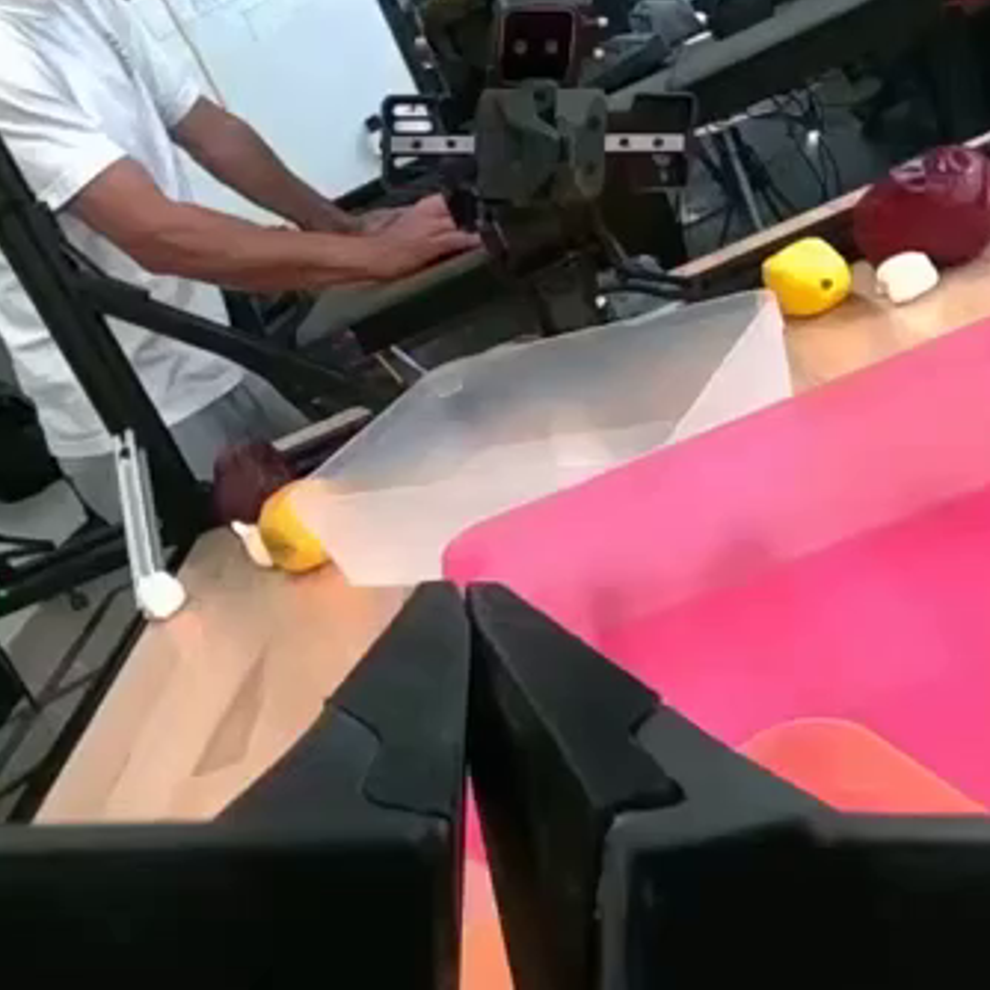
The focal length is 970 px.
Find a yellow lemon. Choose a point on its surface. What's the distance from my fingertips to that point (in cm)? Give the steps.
Where the fingertips would meet: pixel (480, 624), depth ≈ 10.9 cm
Yellow lemon: pixel (804, 274), depth ≈ 62.2 cm
Ahead = object depth - fingertip depth = 62.2 - 10.9 = 51.3 cm
Right of the fingertips ≈ 26.0 cm
Down from the fingertips ≈ -13.9 cm
Total distance = √(ahead² + right² + down²) = √(51.3² + 26.0² + (-13.9)²) = 59.2 cm
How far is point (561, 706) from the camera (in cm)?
7.4
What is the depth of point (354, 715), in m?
0.073
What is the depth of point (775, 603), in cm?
39.7
